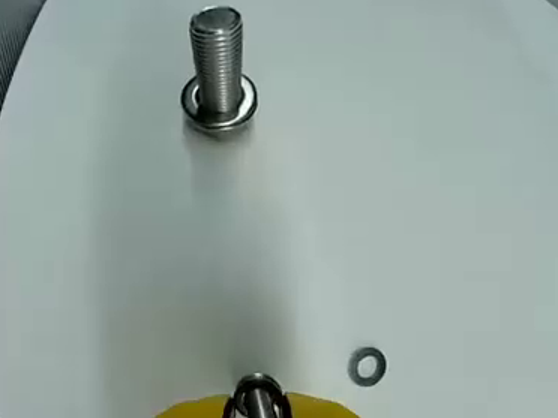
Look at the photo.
the spot at x=168, y=297-the spot at x=300, y=195 closer to camera: spot at x=168, y=297
the spot at x=36, y=83 z distance from camera (centimeters): 16
depth of the spot at x=41, y=310 (centimeters): 12
